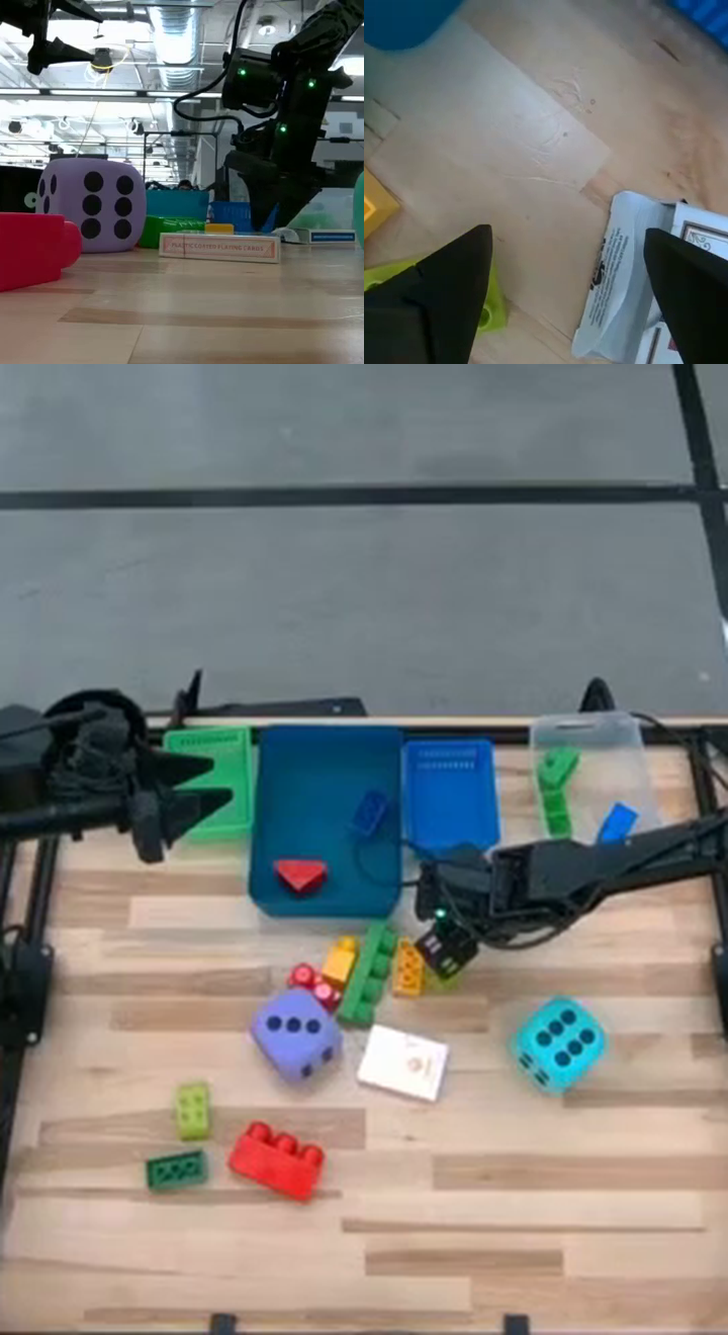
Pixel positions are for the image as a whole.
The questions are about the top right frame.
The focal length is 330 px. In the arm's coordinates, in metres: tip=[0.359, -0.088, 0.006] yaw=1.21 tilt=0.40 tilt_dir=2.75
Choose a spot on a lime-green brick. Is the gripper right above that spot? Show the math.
Lime-green brick: pixel (366, 278)
Spot straight below the gripper: (564, 233)
Gap right in the picture ≈ -0.071 m
Gap up in the picture ≈ -0.015 m
Picture right, in the arm's axes = (cos(yaw), sin(yaw)) = (cos(1.21), sin(1.21)) = (0.353, 0.936)
Picture up, in the arm's axes = (-sin(yaw), cos(yaw)) = (-0.936, 0.353)
Move = gap right × picture right + gap up × picture up = -0.071 × (0.353, 0.936) + (-0.015) × (-0.936, 0.353) = (-0.011, -0.072) m
New position = tip + move = (0.359, -0.088) + (-0.011, -0.072) = (0.348, -0.160) m
Length of the move = √((-0.011)² + (-0.072)²) = 0.073 m
Lined up (within 0.02 m)? 0.073 ≥ 0.02, so no
